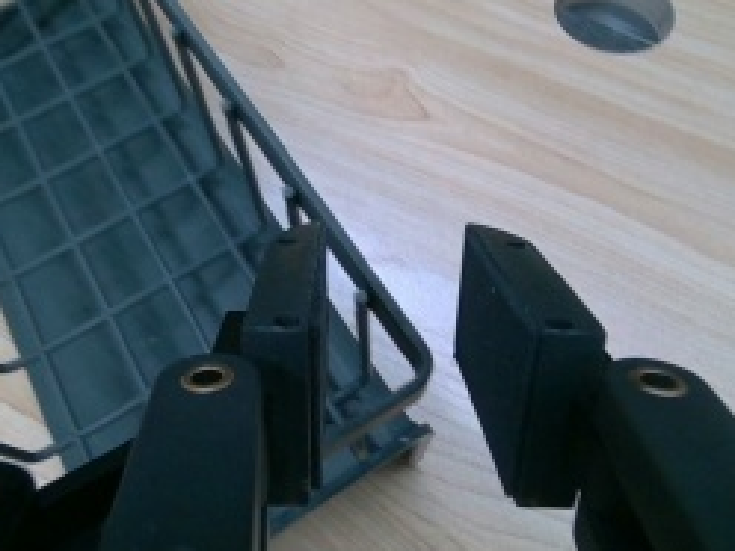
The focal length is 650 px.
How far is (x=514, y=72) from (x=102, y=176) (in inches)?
6.66

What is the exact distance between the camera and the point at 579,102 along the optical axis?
25.7cm

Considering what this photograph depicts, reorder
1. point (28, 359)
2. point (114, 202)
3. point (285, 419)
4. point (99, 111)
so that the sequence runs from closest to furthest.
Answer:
point (285, 419) → point (28, 359) → point (114, 202) → point (99, 111)

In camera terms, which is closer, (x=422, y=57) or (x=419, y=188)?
(x=419, y=188)

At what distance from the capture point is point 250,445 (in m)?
0.062

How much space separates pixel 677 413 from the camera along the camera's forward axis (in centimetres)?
6.9

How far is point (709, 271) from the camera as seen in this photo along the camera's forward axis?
226 millimetres

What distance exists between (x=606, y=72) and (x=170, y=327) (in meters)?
0.198

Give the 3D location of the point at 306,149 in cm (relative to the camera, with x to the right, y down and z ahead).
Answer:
(-2.4, -5.0, 25.1)

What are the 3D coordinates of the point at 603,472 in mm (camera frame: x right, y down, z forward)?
(27, 23, 76)

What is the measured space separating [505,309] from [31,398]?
18.4cm

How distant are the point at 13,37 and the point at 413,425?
0.789 feet

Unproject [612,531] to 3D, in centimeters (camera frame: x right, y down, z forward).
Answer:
(2.7, 2.8, 7.3)

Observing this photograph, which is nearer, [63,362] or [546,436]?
[546,436]

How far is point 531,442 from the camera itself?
0.273 feet

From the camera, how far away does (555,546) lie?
0.191m

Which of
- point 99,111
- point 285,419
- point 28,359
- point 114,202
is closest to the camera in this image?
point 285,419

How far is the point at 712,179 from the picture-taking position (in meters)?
0.241

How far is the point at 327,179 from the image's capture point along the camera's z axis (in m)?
0.245

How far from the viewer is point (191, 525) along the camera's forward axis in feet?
0.174

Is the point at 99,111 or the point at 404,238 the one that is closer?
the point at 404,238

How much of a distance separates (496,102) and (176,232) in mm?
135

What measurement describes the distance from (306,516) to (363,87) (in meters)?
0.166
